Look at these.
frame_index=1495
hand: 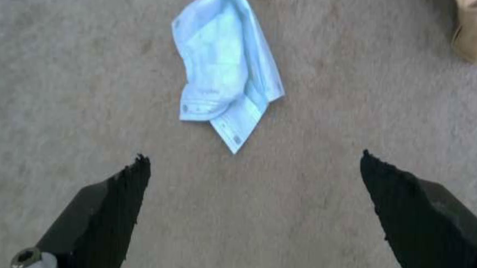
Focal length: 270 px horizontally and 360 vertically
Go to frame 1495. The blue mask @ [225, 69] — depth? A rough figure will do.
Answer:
11 inches.
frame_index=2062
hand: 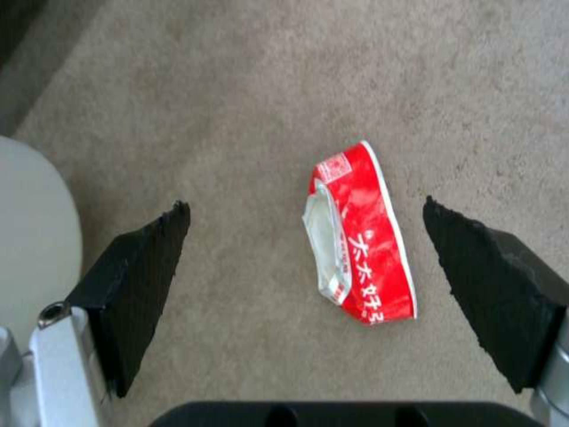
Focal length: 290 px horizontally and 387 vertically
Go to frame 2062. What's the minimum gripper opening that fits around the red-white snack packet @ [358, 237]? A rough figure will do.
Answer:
4 inches.
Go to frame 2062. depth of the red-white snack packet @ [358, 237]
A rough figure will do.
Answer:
13 inches.
